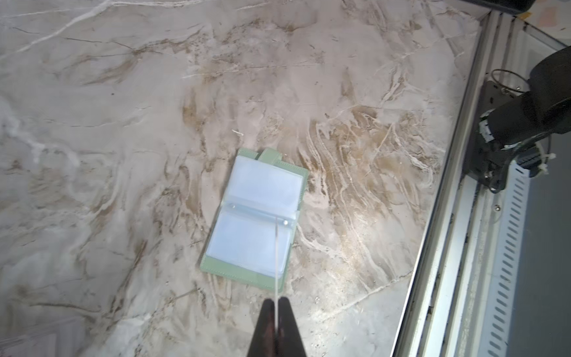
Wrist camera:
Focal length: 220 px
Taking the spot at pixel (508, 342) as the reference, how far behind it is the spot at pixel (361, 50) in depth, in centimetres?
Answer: 10.8 cm.
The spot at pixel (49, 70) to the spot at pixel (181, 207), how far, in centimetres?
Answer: 26.1 cm.
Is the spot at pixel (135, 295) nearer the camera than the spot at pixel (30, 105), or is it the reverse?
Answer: The spot at pixel (135, 295).
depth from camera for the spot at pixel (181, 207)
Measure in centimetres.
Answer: 27.8 cm.
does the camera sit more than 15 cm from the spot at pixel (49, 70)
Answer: Yes.
